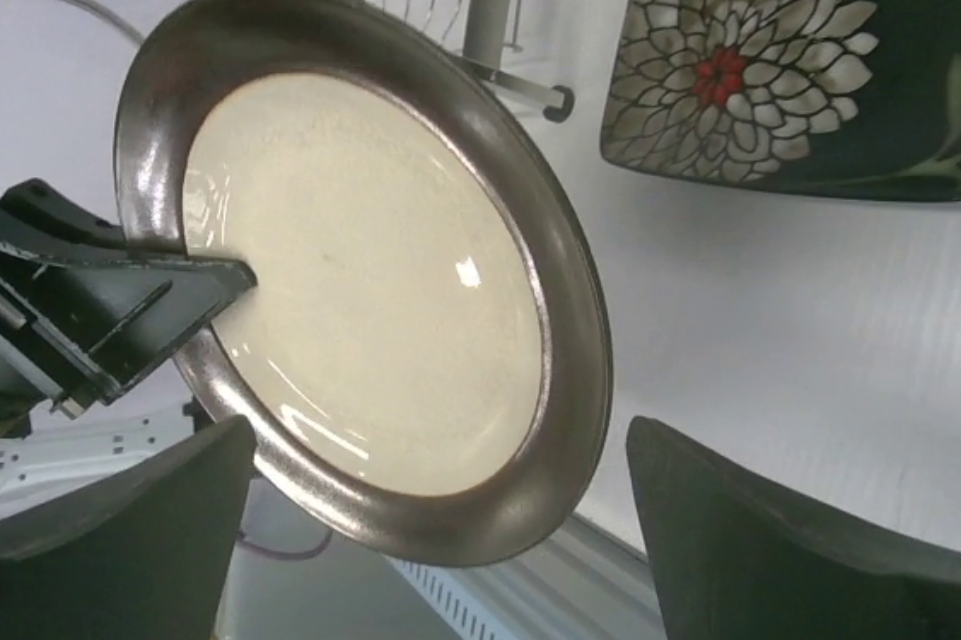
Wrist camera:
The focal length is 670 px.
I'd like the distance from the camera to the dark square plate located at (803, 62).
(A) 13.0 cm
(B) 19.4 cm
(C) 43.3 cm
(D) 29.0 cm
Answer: D
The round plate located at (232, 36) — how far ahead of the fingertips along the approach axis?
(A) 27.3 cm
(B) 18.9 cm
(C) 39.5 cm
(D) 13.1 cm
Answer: D
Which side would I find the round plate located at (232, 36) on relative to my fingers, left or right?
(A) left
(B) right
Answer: A
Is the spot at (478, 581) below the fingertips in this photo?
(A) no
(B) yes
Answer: B
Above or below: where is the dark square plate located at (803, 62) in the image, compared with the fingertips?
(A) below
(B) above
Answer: B
